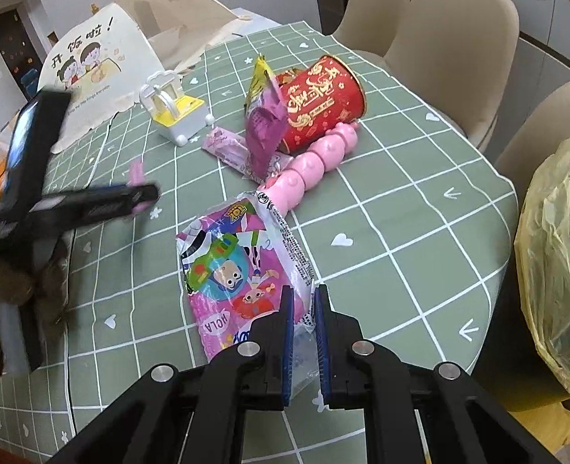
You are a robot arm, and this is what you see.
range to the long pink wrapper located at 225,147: 258 mm
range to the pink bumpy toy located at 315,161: 206 mm
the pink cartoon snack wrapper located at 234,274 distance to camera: 145 mm
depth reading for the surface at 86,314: 204 mm
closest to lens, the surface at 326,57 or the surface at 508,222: the surface at 508,222
